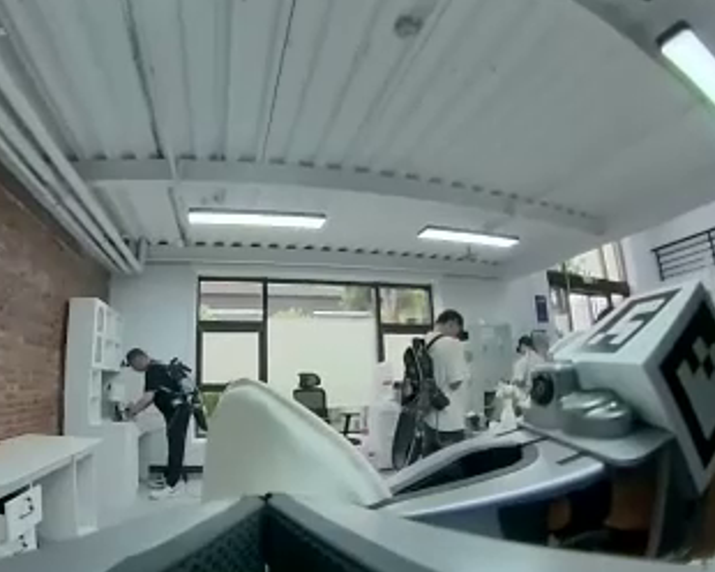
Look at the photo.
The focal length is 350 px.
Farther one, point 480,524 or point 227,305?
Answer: point 227,305
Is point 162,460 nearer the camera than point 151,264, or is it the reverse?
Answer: point 162,460
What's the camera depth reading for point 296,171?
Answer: about 2.88 meters
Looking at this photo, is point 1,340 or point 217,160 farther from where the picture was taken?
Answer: point 217,160
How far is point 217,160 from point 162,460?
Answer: about 3.37 meters
